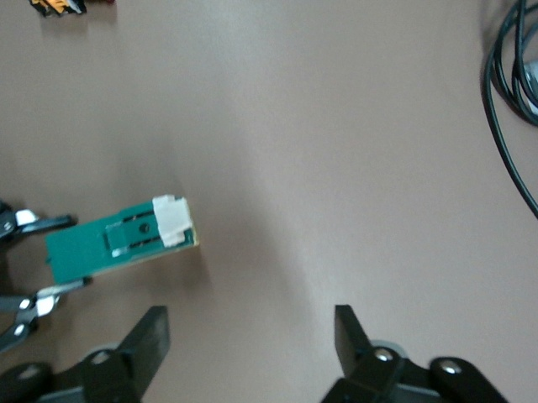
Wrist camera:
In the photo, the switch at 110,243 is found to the left of the gripper.
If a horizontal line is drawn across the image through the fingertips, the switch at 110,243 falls above it.
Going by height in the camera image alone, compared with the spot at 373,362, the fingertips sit higher.
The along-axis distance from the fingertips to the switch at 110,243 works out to 11.0 cm.
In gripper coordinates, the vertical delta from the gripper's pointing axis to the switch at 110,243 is 1.3 cm up.
